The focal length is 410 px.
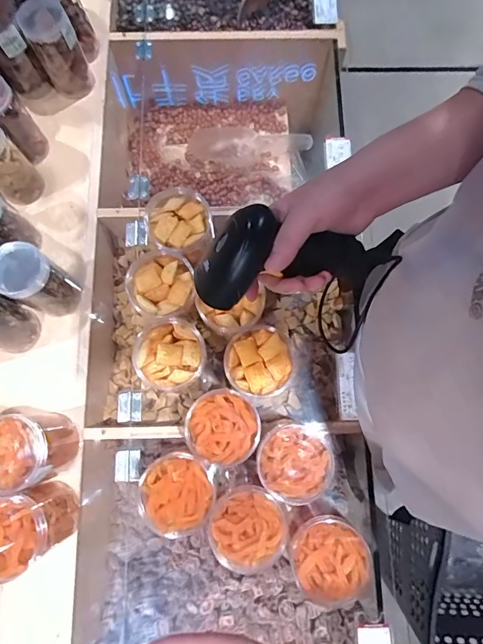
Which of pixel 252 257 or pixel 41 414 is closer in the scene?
pixel 252 257

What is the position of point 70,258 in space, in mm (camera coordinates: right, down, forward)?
(-255, -94, 613)

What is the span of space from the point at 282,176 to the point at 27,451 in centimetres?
62.5

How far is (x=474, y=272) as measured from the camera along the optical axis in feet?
0.934

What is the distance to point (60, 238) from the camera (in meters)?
0.624

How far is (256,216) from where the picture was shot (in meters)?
0.336

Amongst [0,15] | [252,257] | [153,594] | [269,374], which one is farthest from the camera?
[153,594]

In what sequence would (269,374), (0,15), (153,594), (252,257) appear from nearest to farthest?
(252,257), (269,374), (0,15), (153,594)

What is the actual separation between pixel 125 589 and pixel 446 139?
0.726 m

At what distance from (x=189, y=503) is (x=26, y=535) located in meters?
0.178

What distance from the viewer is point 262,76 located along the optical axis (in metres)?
2.539

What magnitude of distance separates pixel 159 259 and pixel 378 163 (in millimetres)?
288

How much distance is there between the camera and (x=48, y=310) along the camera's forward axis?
0.574m

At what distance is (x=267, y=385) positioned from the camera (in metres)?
0.484

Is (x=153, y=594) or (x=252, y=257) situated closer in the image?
(x=252, y=257)

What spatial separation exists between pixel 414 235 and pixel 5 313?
1.661 ft

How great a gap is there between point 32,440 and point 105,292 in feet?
1.016

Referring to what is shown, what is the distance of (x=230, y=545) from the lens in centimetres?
45.4

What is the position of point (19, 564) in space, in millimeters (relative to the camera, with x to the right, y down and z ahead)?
(-235, 256, 440)

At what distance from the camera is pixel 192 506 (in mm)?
457

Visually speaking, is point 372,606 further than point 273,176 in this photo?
No

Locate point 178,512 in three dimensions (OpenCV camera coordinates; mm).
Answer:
(-70, 208, 454)

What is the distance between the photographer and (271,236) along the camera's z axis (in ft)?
1.114
